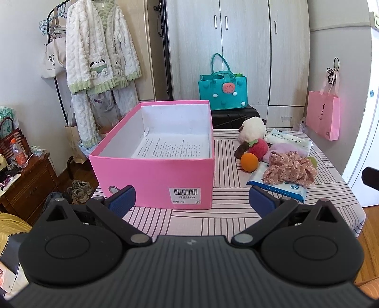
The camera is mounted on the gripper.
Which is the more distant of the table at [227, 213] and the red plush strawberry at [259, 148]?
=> The red plush strawberry.
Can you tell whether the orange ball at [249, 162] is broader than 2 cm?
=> Yes.
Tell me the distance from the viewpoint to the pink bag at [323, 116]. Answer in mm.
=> ~849 mm.
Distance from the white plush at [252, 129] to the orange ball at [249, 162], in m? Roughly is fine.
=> ~0.12 m.
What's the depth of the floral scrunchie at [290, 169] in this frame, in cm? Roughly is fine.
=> ~29 cm.
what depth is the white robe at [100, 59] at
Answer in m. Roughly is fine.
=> ~0.81 m.
